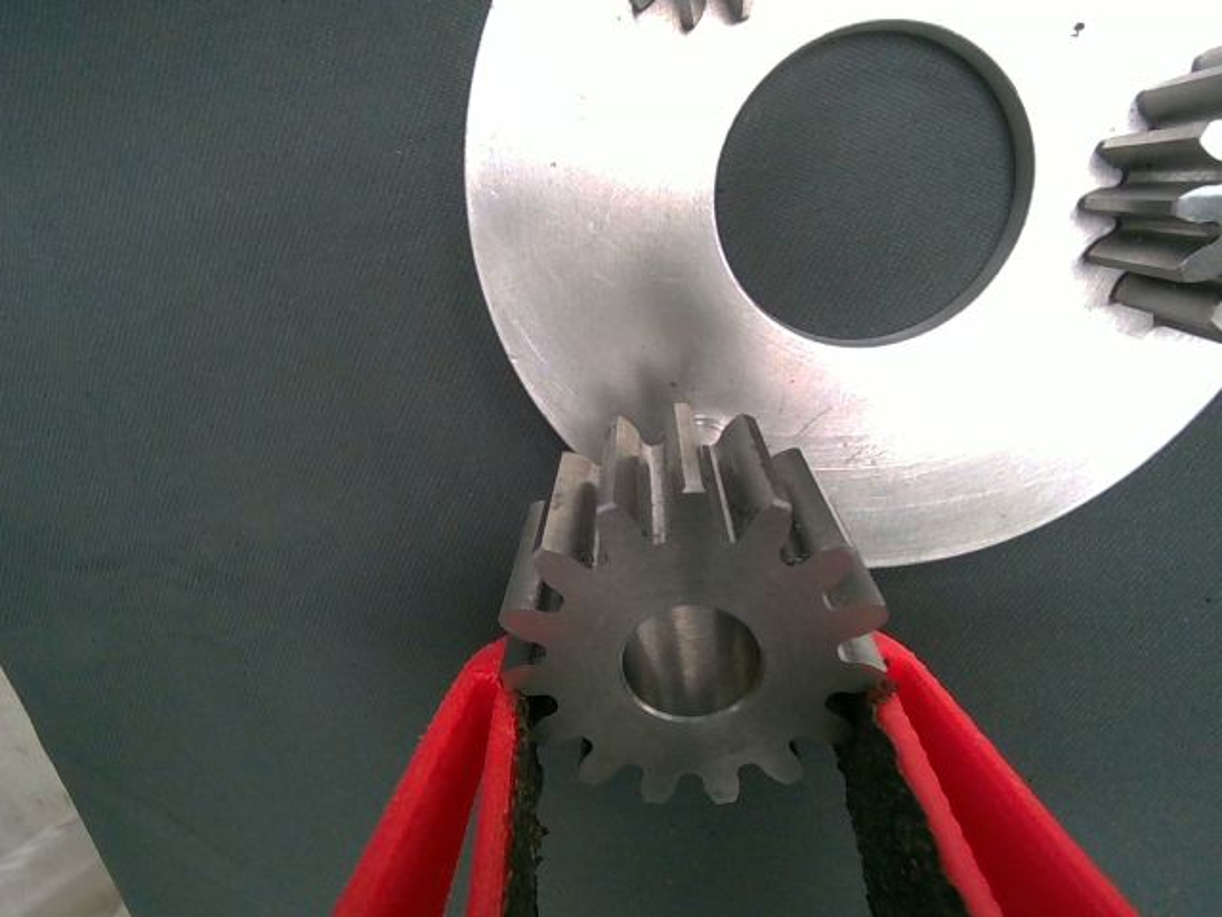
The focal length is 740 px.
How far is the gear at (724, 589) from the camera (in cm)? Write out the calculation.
Real size ≈ 3.7 cm
Opposite edges: (538, 695), (839, 525)
Apparent size = √((839 - 538)² + (695 - 525)²) = 346 px
Distance from the camera = focal length · real size / apparent size = 740 · 3.7 / 346 = 7.9 cm
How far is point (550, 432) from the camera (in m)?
0.146
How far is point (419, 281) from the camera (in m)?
0.140
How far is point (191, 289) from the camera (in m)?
0.147
